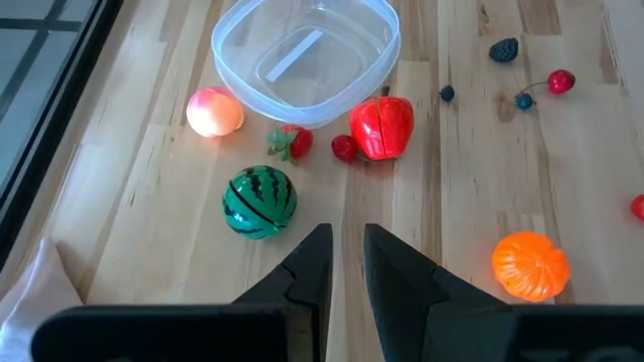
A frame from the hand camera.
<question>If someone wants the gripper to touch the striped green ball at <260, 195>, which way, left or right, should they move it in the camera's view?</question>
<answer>left</answer>
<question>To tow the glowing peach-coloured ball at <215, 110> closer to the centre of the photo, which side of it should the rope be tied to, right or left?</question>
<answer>right</answer>
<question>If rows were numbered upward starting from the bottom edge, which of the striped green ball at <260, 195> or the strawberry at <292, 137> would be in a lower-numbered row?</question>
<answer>the striped green ball</answer>
